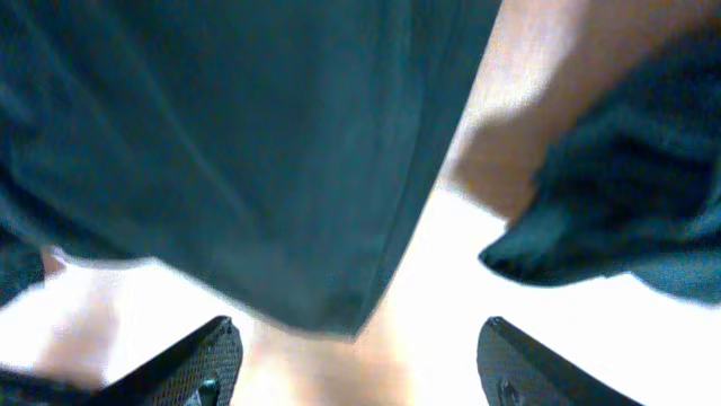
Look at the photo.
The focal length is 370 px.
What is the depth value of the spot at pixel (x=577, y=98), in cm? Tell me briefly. Close to 19.7 cm.
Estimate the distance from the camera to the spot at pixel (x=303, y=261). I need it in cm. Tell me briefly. I'd estimate 28.2 cm.
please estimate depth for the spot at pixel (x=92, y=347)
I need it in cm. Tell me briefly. Roughly 39.2 cm from the viewpoint.
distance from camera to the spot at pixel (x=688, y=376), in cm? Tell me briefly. The spot at pixel (x=688, y=376) sits about 27.7 cm away.
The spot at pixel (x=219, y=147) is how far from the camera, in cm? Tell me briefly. It's 24.2 cm away.
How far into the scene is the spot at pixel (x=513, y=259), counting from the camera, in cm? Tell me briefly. It's 20.1 cm away.
